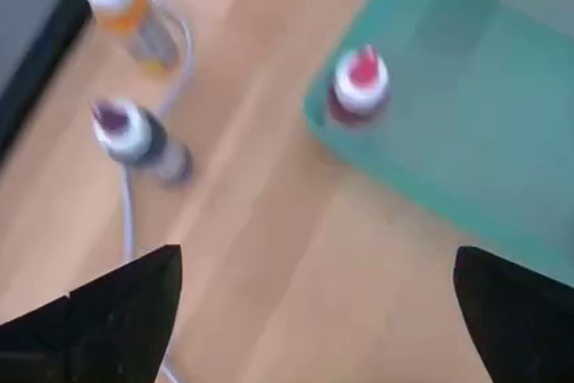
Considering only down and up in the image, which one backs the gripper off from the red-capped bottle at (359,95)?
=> Down
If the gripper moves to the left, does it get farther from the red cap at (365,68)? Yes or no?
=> Yes
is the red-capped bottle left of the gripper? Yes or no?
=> No
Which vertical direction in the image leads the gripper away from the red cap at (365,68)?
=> Down
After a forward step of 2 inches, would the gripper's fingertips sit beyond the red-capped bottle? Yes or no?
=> No
